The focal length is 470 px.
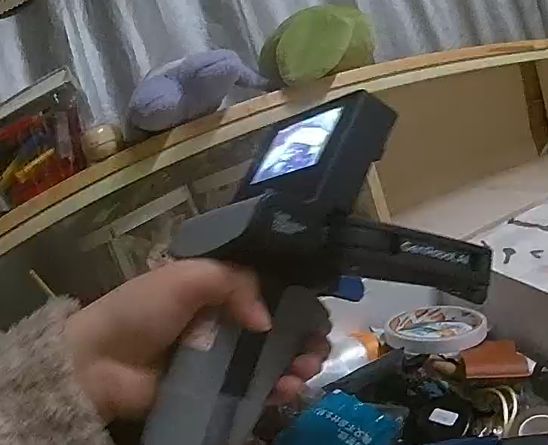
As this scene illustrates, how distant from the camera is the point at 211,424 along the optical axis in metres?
0.188

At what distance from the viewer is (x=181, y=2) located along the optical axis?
0.815 metres

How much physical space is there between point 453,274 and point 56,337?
0.184 m

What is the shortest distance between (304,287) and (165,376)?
7.6 cm

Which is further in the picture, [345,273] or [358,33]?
[358,33]

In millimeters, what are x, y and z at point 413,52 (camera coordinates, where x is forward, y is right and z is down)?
(960, 285, -390)

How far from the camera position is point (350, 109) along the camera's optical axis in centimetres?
23.1

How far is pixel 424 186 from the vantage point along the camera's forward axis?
93.2 cm

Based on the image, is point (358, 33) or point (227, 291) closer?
point (227, 291)

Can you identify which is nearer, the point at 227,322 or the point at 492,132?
the point at 227,322

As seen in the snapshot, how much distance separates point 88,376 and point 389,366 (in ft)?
0.745

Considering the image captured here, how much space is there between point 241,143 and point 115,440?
1.604 feet

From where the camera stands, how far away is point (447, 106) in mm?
939

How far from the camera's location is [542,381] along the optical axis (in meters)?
0.258

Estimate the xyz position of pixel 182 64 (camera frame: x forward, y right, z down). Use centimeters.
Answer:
(49.7, -10.6, -17.9)

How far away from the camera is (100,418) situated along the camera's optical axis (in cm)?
18.0

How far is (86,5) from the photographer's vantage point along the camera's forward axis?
29.33 inches

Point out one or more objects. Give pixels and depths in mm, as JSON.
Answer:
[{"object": "wooden shelf", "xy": [438, 70], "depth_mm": 626}]
